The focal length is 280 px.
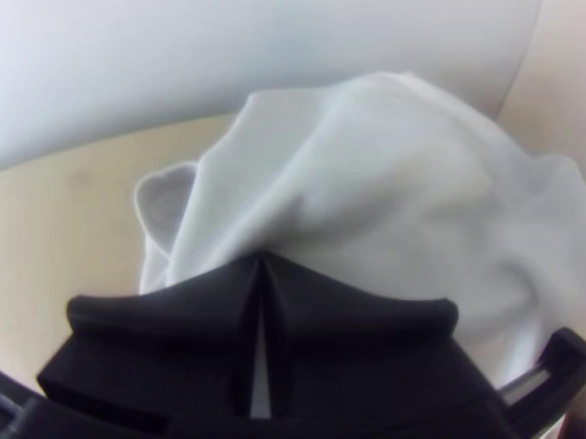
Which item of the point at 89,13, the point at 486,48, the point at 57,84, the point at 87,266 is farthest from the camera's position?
the point at 486,48

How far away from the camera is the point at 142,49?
0.228m

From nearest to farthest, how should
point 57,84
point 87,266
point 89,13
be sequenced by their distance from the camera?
point 87,266
point 89,13
point 57,84

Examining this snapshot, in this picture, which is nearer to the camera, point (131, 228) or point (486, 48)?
point (131, 228)

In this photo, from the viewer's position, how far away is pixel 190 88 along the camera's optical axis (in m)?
0.289

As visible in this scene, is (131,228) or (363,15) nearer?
(131,228)

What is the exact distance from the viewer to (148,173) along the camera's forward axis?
17.3cm

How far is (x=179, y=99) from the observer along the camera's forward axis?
0.300 metres

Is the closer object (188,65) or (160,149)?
(160,149)

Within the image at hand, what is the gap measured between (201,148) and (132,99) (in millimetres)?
193

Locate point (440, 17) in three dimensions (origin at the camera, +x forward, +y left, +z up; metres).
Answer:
(0.239, -0.191, 0.236)

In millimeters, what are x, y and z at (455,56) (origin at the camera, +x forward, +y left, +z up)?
(294, -237, 216)

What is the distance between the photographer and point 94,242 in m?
0.149

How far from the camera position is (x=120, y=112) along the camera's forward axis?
0.961 ft

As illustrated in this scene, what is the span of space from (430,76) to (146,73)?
0.375 metres

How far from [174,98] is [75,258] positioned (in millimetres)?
235

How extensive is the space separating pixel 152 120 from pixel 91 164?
0.545 ft

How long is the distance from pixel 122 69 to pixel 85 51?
54mm

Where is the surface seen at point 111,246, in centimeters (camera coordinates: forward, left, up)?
(14.8, 11.2, -2.0)

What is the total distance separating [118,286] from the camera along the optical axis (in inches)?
5.38

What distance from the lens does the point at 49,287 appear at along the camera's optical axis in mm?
132

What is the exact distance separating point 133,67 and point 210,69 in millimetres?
91

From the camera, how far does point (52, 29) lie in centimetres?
16.0
